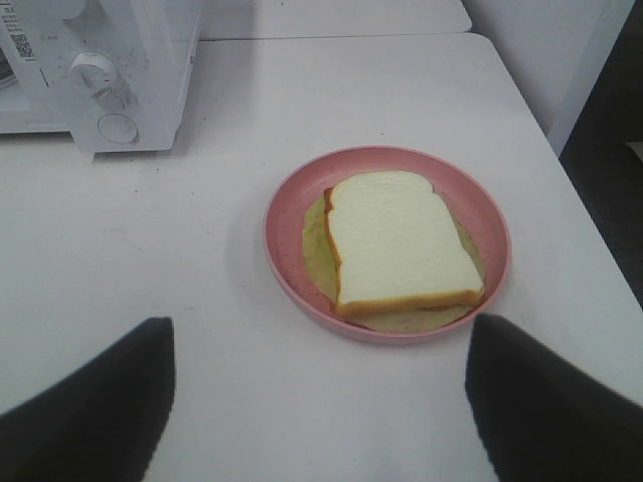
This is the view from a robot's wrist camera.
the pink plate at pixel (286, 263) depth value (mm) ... 422
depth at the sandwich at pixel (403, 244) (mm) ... 388
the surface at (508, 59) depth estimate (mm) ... 669
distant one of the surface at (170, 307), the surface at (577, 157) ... surface at (577, 157)
